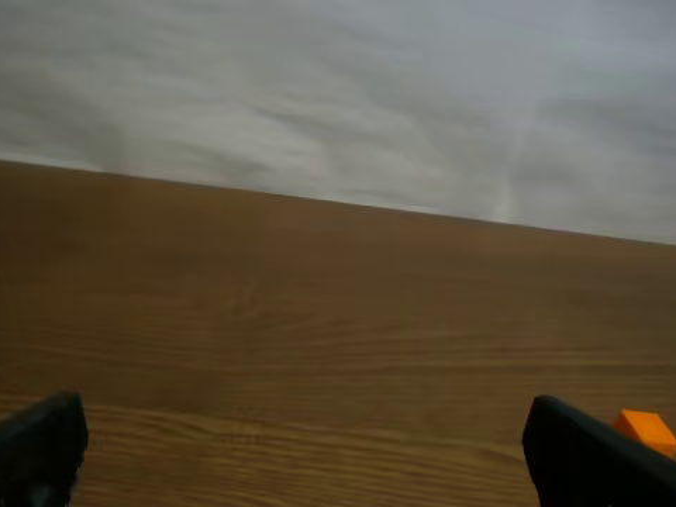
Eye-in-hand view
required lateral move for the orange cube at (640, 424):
right
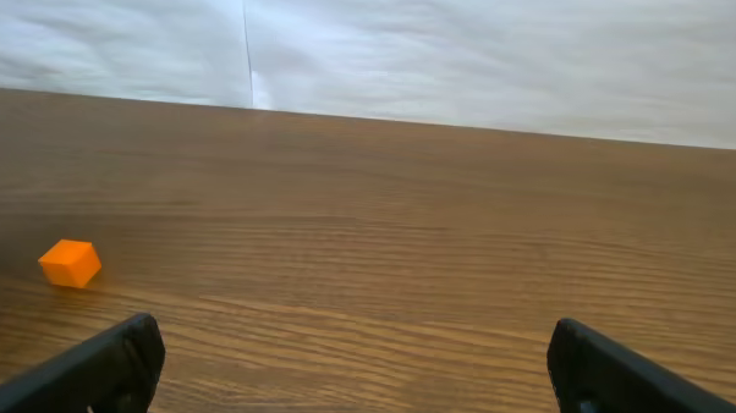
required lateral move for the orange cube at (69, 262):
left
